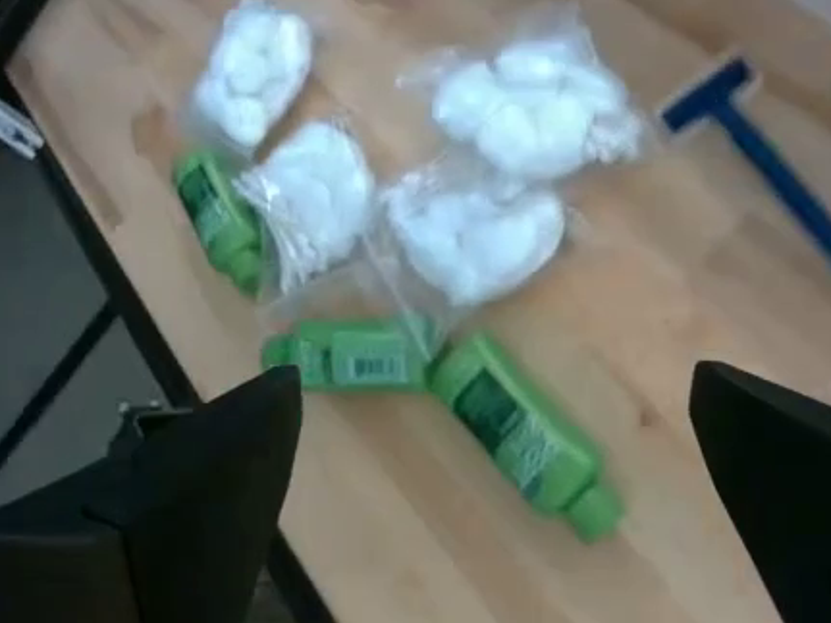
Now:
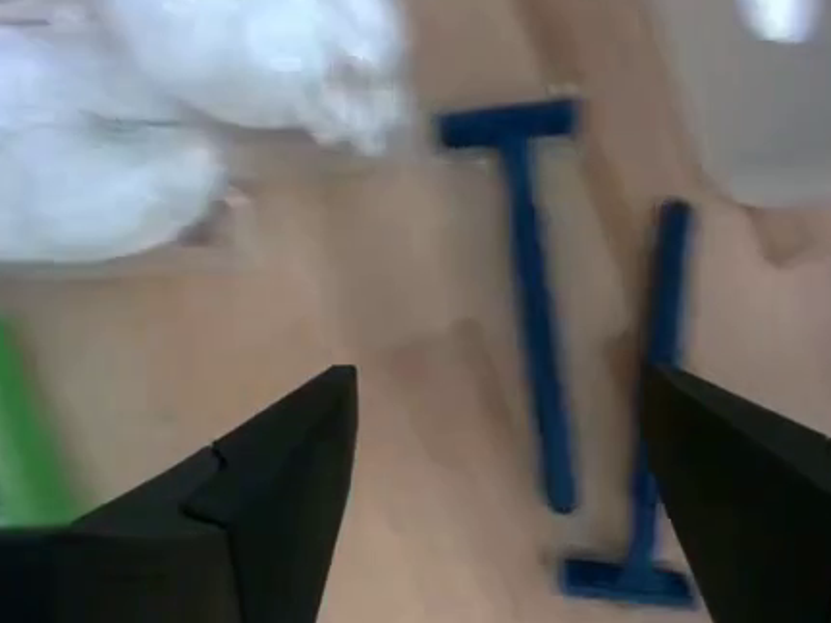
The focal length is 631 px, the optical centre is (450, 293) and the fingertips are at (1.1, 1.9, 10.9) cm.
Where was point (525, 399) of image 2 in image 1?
[813, 243]
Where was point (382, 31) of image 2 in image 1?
[608, 89]
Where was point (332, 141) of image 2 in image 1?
[611, 156]
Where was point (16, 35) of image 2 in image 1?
[445, 194]
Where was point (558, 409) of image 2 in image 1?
out of view
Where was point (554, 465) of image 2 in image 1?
out of view
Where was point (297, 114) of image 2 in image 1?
[587, 151]
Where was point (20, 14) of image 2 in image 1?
[442, 185]
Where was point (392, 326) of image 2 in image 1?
[698, 243]
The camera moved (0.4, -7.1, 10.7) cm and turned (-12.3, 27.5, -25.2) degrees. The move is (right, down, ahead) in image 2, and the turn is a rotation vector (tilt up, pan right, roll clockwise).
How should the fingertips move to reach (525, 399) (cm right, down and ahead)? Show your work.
Match in image 1: (813, 243)
Lens distortion: small
With the camera's turn undone = (813, 243) rotated by (12.3, -27.5, 25.2) degrees = (503, 202)
Disparity in y = 202 - 399 = -197 px
Pixels from centre = 202 - 293 = -91 px
Depth = (focal length × move down - pixels from centre × move ahead) / disparity = (631 × (-7.1) - (-91) × 10.7) / (-197) = (-4480.1 - (-973.7)) / (-197) = -3506.4 / (-197) = 17.8 cm
Right of the camera = (x - centre x) × depth / focal length = (525 - 450) × 17.8 / 631 = 2.1 cm
Down from the camera = (y - centre y) × depth / focal length = (399 - 293) × 17.8 / 631 = 3.0 cm
From the fingertips = (right, down, depth) - fingertips = (2.1, 3.0, 17.8) - (1.1, 1.9, 10.9) = (1.0, 1.1, 6.9) cm
Between the fingers? no
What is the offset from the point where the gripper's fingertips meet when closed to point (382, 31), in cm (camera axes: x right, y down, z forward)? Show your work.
Match in image 1: (608, 89)
Lens distortion: small
With the camera's turn undone = (608, 89) rotated by (12.3, -27.5, 25.2) degrees = (416, -34)
Disparity in y = -34 - 31 = -65 px
Pixels from centre = -34 - 293 = -327 px
Depth = (focal length × move down - pixels from centre × move ahead) / disparity = (631 × (-7.1) - (-327) × 10.7) / (-65) = (-4480.1 - (-3498.9)) / (-65) = -981.2 / (-65) = 15.1 cm
Right of the camera = (x - centre x) × depth / focal length = (382 - 450) × 15.1 / 631 = -1.6 cm
Down from the camera = (y - centre y) × depth / focal length = (31 - 293) × 15.1 / 631 = -6.3 cm
From the fingertips = (right, down, depth) - fingertips = (-1.6, -6.3, 15.1) - (1.1, 1.9, 10.9) = (-2.7, -8.2, 4.2) cm
Between the fingers? no
